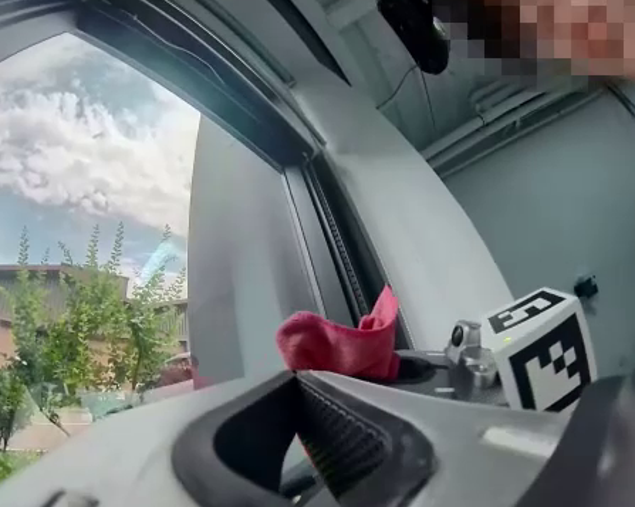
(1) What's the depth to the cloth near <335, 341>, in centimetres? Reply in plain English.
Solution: Measured from the camera, the cloth near <335, 341> is 13.9 centimeters away.
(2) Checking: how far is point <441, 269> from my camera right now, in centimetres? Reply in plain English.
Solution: Point <441, 269> is at a depth of 43.1 centimeters.
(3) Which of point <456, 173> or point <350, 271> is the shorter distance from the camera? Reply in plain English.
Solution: Checking point <456, 173> against point <350, 271>, the one with less depth is point <350, 271>.
